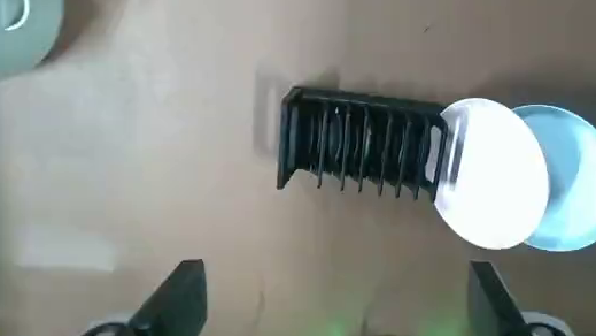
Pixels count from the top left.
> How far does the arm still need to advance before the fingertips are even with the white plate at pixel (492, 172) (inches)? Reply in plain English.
In the pointing direction, the distance still to close between the jaws and the white plate at pixel (492, 172) is 16 inches.
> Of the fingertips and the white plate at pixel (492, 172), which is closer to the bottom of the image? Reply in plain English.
The fingertips are closer to the bottom edge than the white plate at pixel (492, 172).
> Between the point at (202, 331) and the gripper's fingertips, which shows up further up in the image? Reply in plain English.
In the image, the gripper's fingertips appear further up.
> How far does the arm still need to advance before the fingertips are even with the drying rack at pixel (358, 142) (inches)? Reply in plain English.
In the pointing direction, the distance still to close between the jaws and the drying rack at pixel (358, 142) is 17 inches.
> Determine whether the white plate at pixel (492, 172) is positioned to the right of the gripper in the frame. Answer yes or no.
Yes
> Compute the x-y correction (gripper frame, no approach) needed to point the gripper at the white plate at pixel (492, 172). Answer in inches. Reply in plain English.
In the gripper frame, pointing the fingers straight at the white plate at pixel (492, 172) calls for a shift of 7 inches to the right and 3 inches down.
